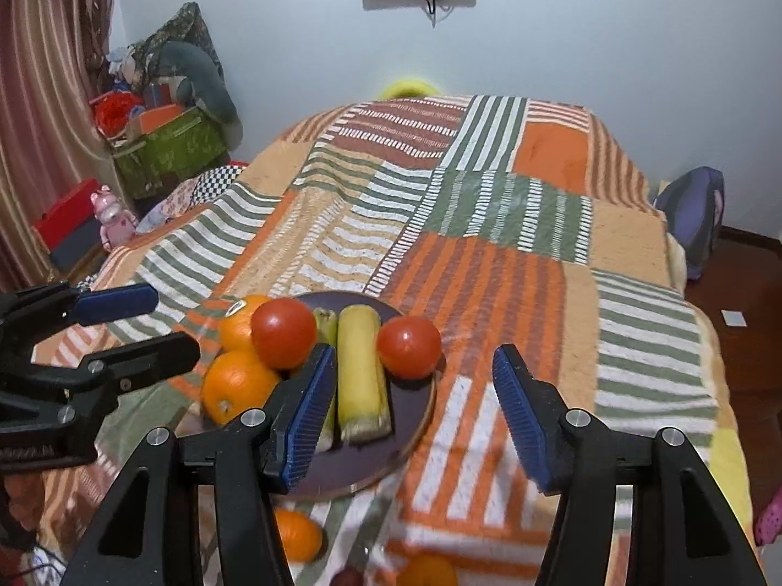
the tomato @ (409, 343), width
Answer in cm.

4.4cm

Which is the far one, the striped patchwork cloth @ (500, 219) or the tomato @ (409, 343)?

The striped patchwork cloth

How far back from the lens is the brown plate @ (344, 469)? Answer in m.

0.193m

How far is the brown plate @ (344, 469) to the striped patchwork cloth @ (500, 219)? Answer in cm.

31.7cm

